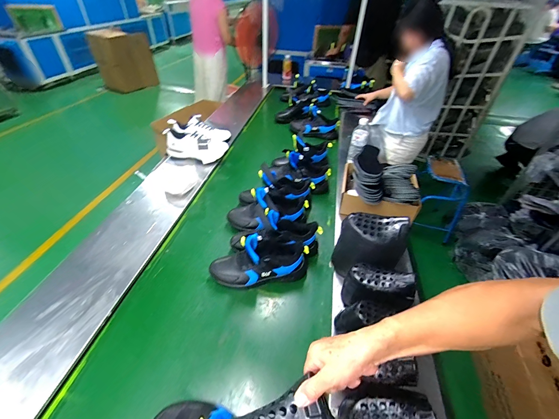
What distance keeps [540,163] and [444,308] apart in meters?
1.675

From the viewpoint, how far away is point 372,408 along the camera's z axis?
1.436 feet

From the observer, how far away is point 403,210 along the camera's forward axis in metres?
0.920

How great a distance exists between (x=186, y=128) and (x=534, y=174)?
6.314 ft

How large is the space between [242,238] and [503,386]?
1220mm

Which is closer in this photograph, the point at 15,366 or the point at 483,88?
the point at 15,366

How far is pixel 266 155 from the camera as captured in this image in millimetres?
1373

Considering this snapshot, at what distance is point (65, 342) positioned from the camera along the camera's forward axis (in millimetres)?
623

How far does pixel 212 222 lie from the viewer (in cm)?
98.9

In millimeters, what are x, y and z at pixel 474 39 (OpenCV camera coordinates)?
(1091, -950, 1456)

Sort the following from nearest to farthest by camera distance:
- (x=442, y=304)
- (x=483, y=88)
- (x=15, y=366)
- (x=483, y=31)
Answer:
(x=442, y=304) < (x=15, y=366) < (x=483, y=31) < (x=483, y=88)

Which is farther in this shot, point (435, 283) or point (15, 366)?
point (435, 283)

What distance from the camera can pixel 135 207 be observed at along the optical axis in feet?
3.213

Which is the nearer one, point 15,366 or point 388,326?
point 388,326

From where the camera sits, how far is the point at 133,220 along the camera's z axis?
0.930m

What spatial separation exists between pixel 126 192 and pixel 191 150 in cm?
121.1

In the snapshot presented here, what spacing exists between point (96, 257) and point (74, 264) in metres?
0.058

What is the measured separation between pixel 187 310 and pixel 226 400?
24.3 cm

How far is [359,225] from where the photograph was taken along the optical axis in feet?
2.235

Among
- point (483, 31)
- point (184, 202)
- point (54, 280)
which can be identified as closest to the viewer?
point (54, 280)

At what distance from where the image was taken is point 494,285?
1.148ft

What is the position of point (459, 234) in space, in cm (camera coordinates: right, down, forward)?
(121.0, 16.5, 174.6)

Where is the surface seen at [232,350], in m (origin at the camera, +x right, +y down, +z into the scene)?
(-0.122, 0.365, 0.674)
